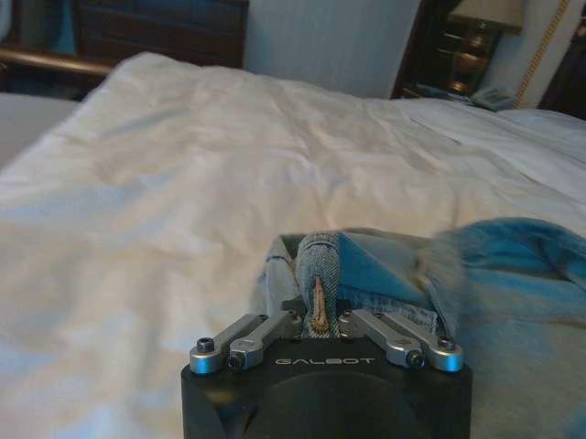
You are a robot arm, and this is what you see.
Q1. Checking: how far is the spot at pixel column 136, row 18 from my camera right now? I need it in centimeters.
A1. Looks like 247 centimeters.

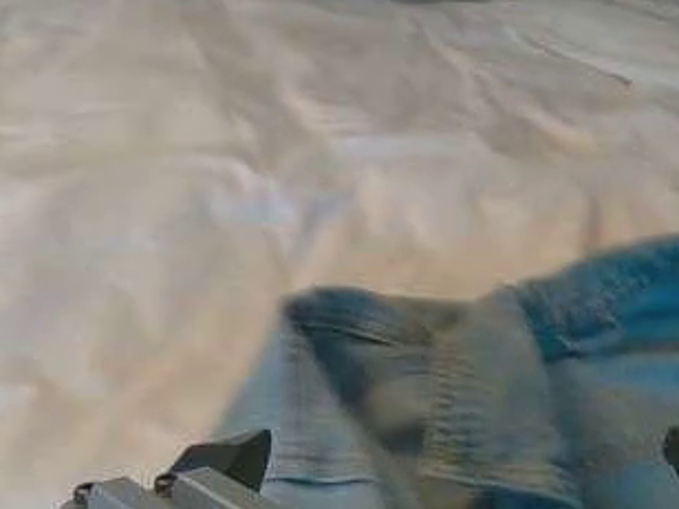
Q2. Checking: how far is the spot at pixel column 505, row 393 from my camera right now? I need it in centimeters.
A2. Looks like 39 centimeters.

